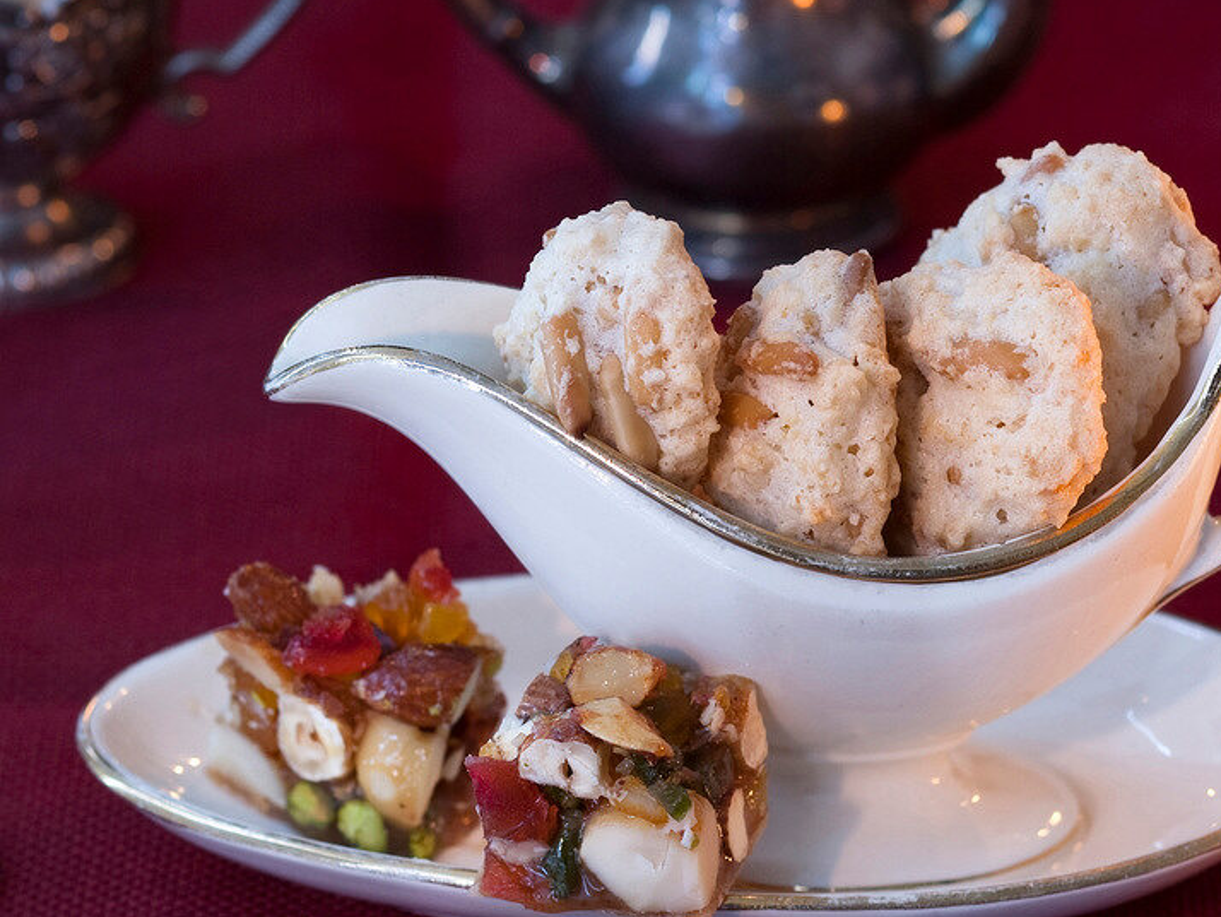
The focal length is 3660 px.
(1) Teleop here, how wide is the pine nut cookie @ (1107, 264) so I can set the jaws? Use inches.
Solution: 1.9
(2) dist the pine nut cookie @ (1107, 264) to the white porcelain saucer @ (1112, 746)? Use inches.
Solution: 3.7
